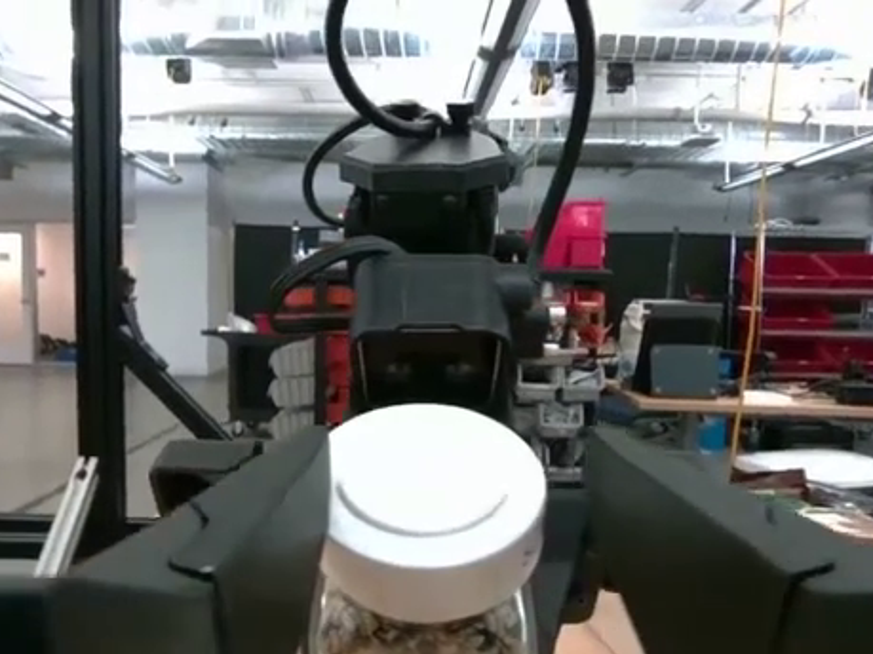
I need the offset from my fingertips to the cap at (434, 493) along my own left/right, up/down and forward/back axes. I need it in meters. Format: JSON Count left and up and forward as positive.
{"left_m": 0.004, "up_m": -0.006, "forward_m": -0.004}
